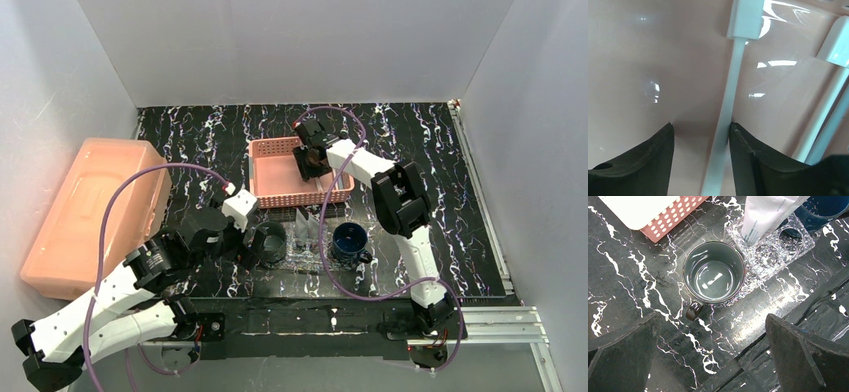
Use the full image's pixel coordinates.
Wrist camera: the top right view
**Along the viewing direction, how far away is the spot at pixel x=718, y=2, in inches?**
4.8 inches

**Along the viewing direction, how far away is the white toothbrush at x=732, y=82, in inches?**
5.4 inches

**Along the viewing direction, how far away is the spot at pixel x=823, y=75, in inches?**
5.5 inches

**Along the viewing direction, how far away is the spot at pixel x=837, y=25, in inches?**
4.8 inches

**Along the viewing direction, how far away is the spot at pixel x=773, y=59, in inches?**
5.3 inches

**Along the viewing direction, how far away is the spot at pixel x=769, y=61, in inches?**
5.3 inches

